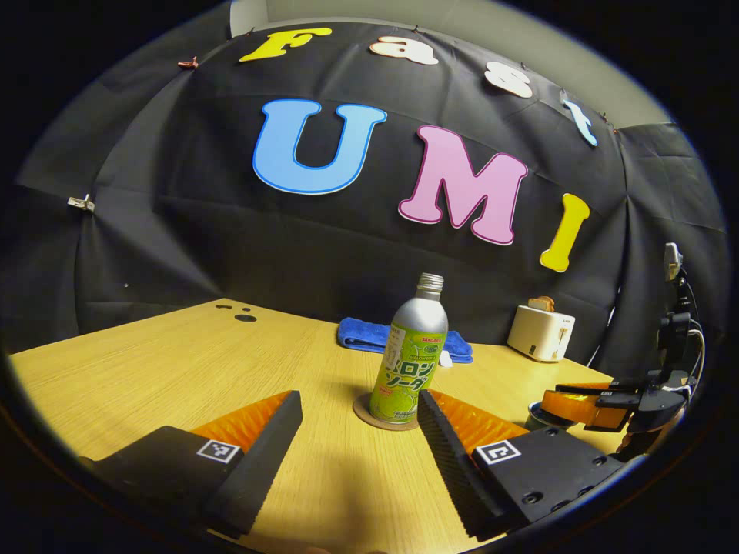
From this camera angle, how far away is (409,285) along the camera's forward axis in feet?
1.68

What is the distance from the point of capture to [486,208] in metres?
0.48

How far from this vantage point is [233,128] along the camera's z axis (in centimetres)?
42.7

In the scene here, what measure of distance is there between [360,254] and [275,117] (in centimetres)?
41.7

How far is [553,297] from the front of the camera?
0.51 meters

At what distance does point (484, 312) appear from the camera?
53.2cm

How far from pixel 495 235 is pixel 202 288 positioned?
2.198 ft

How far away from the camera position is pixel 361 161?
0.45 meters

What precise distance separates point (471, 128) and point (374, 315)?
55.9 centimetres

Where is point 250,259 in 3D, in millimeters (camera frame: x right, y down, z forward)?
(-251, -42, 482)

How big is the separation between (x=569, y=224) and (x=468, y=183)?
329 mm

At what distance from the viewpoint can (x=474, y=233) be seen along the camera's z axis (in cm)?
49.1

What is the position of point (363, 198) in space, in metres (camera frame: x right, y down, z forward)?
(-0.012, -0.179, 0.482)

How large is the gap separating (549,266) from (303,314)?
1.960 feet

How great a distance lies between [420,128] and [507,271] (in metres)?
0.42

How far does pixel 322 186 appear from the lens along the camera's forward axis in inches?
17.95

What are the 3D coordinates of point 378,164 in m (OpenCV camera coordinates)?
(0.019, -0.265, 0.467)

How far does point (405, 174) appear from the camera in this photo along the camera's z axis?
18.63 inches
